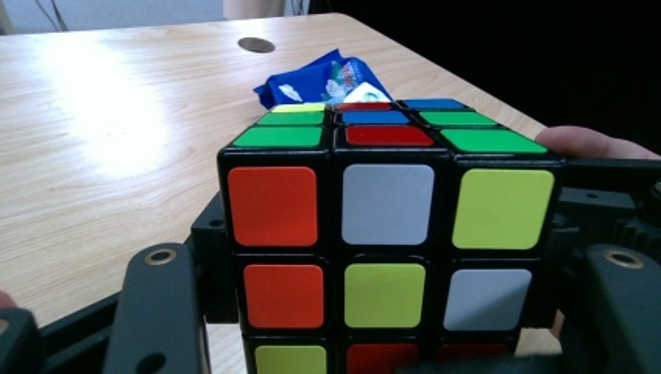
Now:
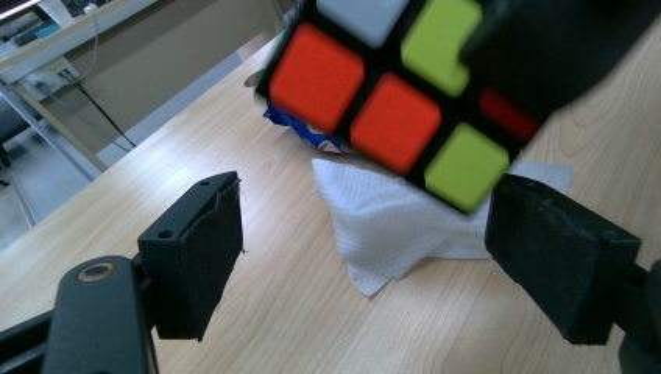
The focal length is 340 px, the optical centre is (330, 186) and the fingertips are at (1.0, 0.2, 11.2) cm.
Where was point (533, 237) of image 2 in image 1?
[502, 362]
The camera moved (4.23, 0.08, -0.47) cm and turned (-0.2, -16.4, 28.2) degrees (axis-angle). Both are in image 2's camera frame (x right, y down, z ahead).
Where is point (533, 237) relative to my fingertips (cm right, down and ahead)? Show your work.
Match in image 1: (502, 362)
Lens distortion: small
Corrected for the turn = (502, 362) rotated by (0.2, 16.4, -28.2) degrees = (734, 250)
Shift in x = 734 - 533 = 201 px
Pixels from centre = 734 - 330 = 404 px
Depth = (focal length * move right - pixels from centre * move ahead) / shift = (340 * 4.23 - 404 * (-0.47)) / 201 = (1438.2 - (-189.88)) / 201 = 1628.08 / 201 = 8.1 cm
Right of the camera = (x - centre x) * depth / focal length = (533 - 330) * 8.1 / 340 = 4.8 cm
Down from the camera = (y - centre y) * depth / focal length = (237 - 186) * 8.1 / 340 = 1.2 cm
From the fingertips = (right, down, depth) - fingertips = (4.8, 1.2, 8.1) - (1.0, 0.2, 11.2) = (3.8, 1.0, -3.1) cm
Is that point where the fingertips would close? maybe
